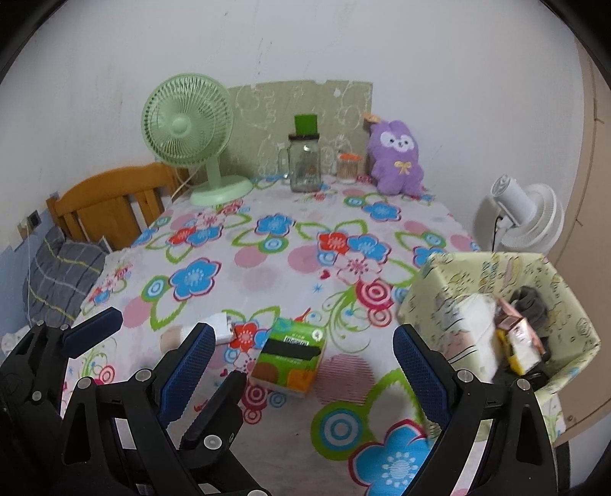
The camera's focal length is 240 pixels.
At what distance from the camera does the green tissue pack @ (x=291, y=358) appear? [inches]
=> around 8.0 inches
Where along the depth axis is the purple plush toy @ (x=397, y=161), counting from the camera? [inches]
=> around 19.7 inches
Need depth of the pale green patterned box @ (x=496, y=324) from the camera. [inches]
=> around 6.8 inches
Can you measure the flowered tablecloth @ (x=267, y=274) to the green desk fan @ (x=191, y=130)? [inches]
=> around 13.2 inches
Taking the flowered tablecloth @ (x=267, y=274) as the reference, how far behind it is the small jar @ (x=348, y=167) in depth? [inches]
=> around 9.4 inches
Could you estimate how far the green desk fan @ (x=191, y=130) is from the camera? [inches]
=> around 14.9 inches
